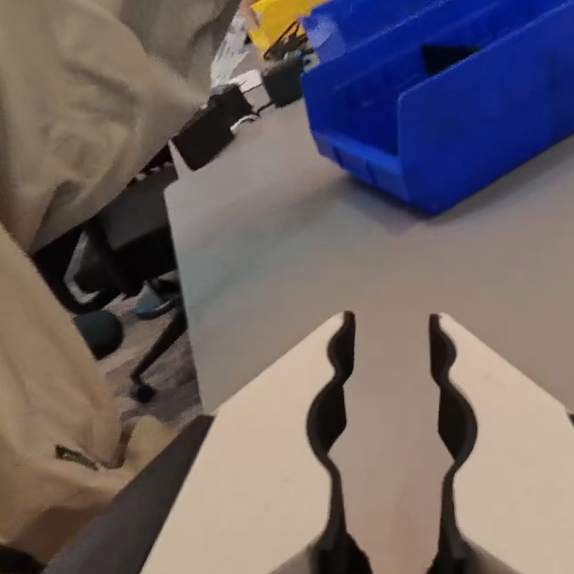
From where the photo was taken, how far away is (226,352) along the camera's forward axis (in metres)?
0.393

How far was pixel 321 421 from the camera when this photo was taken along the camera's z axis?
0.095 meters

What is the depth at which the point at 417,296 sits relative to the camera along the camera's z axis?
13.36 inches

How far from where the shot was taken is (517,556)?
0.057 meters

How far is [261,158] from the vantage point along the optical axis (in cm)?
76.6

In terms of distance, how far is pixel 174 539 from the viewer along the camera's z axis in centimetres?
7.1

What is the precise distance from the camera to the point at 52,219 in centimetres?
49.4

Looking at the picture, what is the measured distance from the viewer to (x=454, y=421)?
0.094m

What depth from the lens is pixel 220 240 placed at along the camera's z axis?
57.8 centimetres
